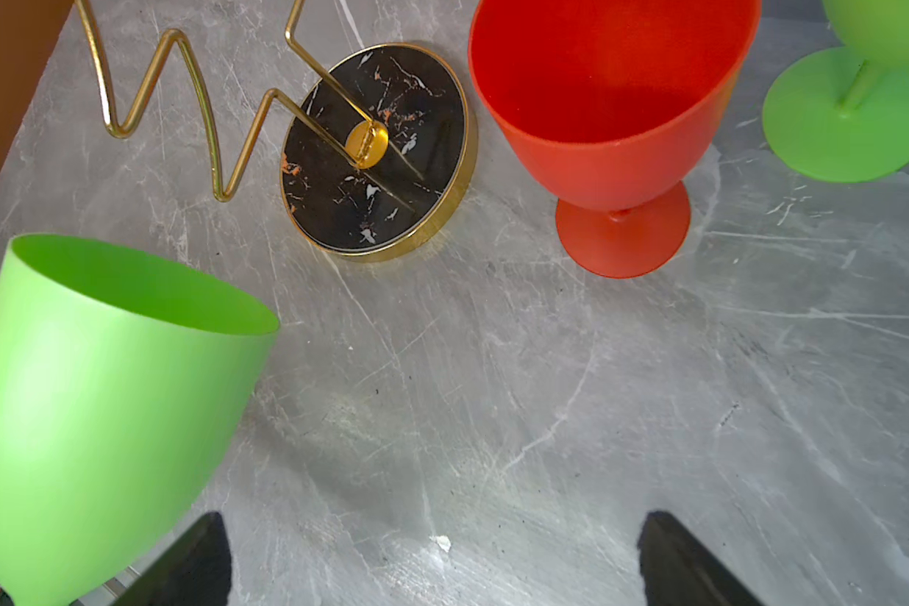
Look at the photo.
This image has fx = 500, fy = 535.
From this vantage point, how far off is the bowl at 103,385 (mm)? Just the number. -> 135
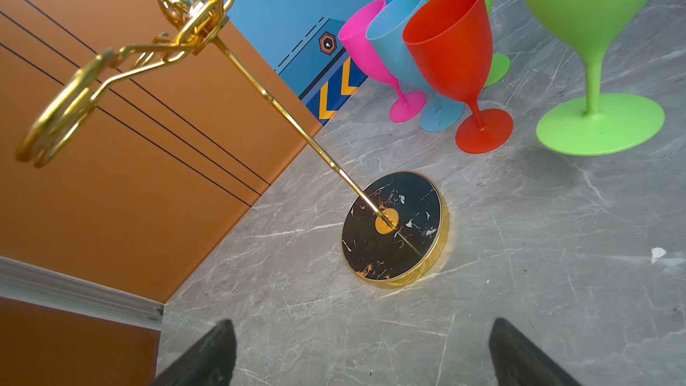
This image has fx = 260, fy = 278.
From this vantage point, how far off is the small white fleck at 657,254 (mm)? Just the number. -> 207
